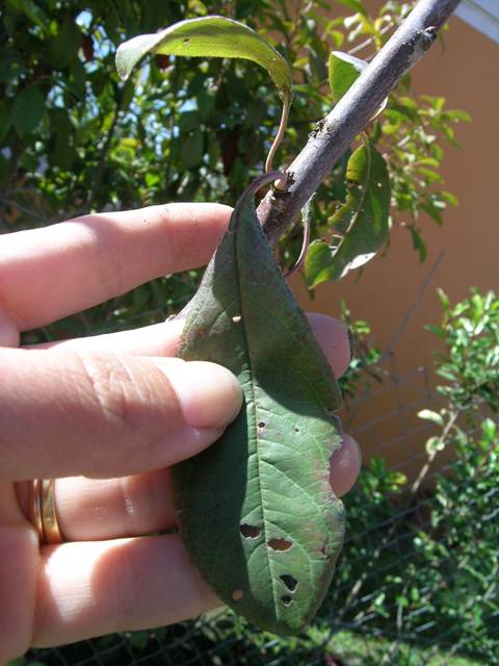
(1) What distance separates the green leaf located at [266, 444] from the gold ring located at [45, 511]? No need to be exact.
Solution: 8 cm.
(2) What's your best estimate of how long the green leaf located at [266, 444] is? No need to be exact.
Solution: 9 cm.
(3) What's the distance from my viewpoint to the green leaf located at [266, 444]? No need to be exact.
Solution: 20 cm.
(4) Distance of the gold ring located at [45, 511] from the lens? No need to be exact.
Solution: 25 cm.
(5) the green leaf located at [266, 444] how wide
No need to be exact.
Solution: 3 cm.
